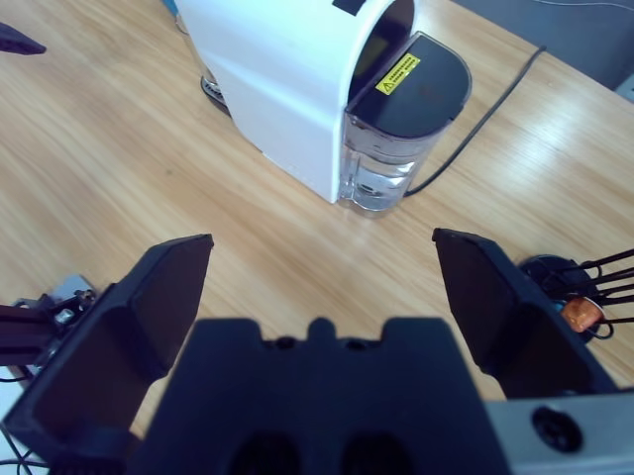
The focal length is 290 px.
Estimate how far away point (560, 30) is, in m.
1.46
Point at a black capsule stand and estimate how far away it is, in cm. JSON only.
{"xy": [562, 277], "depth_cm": 34.3}
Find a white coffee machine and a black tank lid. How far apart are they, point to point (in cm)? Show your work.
White coffee machine: at (344, 94), depth ≈ 21.9 cm
Black tank lid: at (428, 99), depth ≈ 22.8 cm
Gap in the image plane ≈ 6.6 cm
Depth gap = 22.8 - 21.9 = 0.9 cm
Total distance = √(gap in the image plane² + depth gap²) = √(6.6² + 0.9²) = 6.7 cm
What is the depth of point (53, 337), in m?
0.30
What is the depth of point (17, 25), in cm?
49.2
